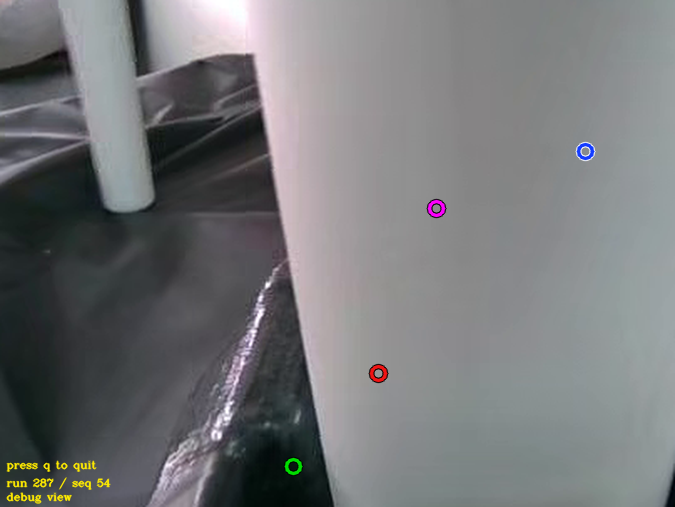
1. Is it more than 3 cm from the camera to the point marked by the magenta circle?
yes
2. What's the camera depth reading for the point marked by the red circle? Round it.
Maybe 6 cm.
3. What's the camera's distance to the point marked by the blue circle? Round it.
Maybe 5 cm.
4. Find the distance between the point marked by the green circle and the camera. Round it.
Close to 6 cm.
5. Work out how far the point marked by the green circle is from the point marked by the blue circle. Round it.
Best guess: 4 cm.
